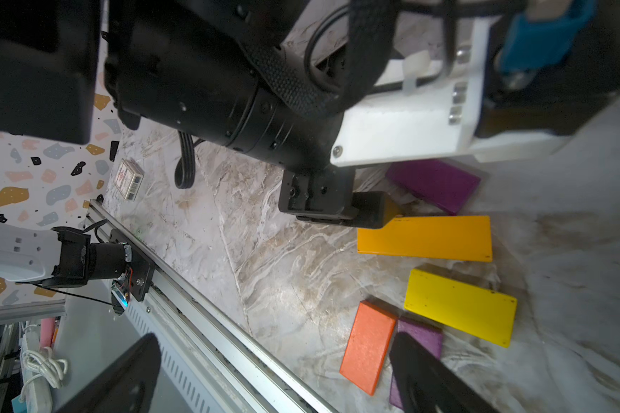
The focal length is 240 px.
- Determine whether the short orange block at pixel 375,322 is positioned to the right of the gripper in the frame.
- yes
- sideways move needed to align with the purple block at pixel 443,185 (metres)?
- 0.127 m right
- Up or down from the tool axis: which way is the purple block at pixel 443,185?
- up
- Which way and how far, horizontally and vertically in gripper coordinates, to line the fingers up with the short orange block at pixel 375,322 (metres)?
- 0.080 m right, 0.078 m down
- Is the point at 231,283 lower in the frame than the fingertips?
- no
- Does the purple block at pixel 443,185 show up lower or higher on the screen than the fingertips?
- higher
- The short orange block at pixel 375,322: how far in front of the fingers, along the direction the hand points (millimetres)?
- 75 mm
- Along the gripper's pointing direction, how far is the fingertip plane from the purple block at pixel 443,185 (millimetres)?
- 110 mm
